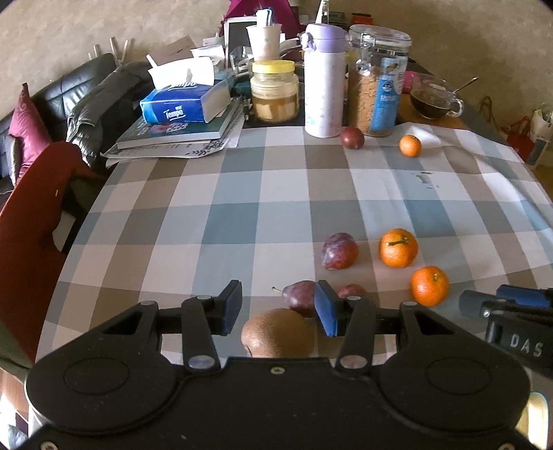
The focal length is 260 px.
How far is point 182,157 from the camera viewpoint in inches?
15.81

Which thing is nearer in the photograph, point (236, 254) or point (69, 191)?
point (236, 254)

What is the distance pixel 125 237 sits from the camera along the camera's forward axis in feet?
1.003

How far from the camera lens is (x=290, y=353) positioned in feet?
0.593

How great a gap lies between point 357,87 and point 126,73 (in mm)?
768

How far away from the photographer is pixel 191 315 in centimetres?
8.4

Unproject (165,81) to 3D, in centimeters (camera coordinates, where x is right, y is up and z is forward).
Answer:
(-23.3, 29.6, 43.6)

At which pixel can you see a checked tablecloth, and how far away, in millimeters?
[242, 215], 318 millimeters

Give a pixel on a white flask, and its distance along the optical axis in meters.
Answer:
(325, 80), 0.340 meters

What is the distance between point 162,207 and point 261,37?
36.3cm

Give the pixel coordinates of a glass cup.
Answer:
[434, 99]

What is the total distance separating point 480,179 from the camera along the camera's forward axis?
34.1cm

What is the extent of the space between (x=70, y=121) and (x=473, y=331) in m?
0.922

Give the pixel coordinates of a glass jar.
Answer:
(378,76)

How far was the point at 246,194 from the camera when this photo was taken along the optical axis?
340 millimetres

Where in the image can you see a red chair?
(31, 215)

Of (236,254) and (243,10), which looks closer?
(236,254)

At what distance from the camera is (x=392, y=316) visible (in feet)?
0.296

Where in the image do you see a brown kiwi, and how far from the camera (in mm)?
(278, 334), 182 mm

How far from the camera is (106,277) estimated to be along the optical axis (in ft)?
0.875

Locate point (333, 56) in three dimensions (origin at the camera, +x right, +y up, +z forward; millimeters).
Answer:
(79, 244, 310)

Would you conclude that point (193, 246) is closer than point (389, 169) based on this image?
Yes

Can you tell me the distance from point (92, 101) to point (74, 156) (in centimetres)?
22.6
